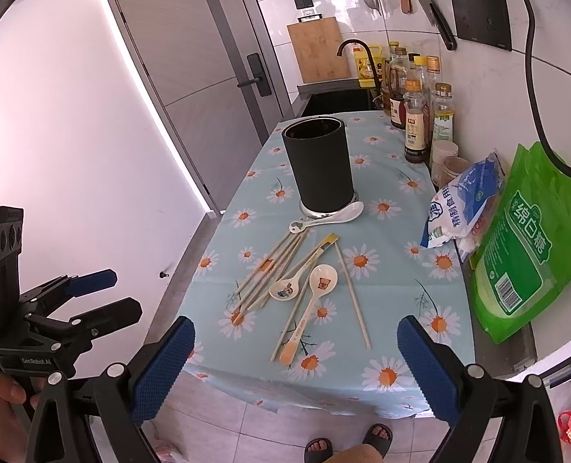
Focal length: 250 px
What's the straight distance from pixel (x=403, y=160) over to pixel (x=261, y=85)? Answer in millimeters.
1090 millimeters.
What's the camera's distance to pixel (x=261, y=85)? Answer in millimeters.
1276 millimeters.
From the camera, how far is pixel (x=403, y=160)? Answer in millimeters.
537 millimeters.
